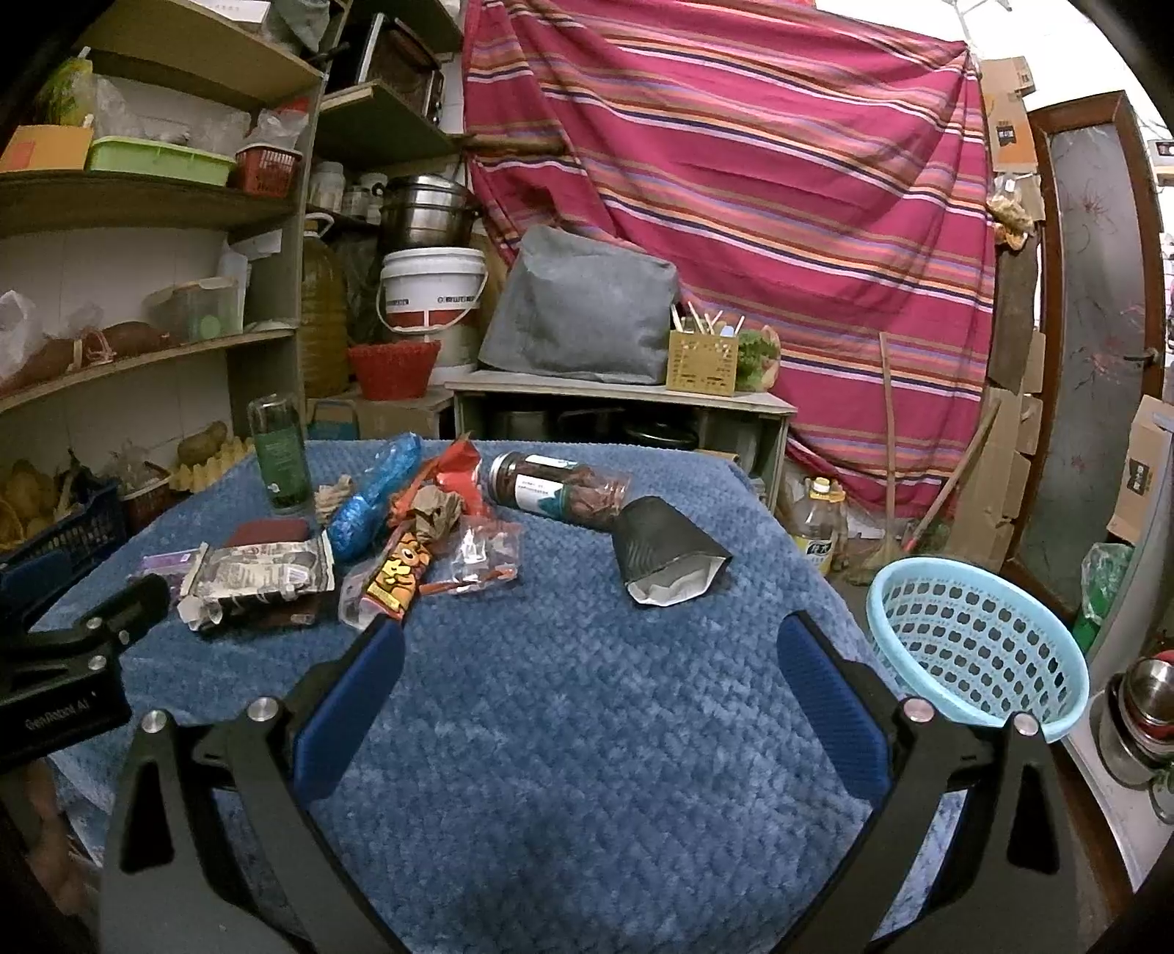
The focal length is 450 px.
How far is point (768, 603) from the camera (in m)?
0.310
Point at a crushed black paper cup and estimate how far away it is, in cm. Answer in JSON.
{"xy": [670, 561], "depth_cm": 30.2}
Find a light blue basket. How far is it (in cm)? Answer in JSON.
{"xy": [960, 637], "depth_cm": 34.5}
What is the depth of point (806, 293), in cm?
117.1
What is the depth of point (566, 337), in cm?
101.3
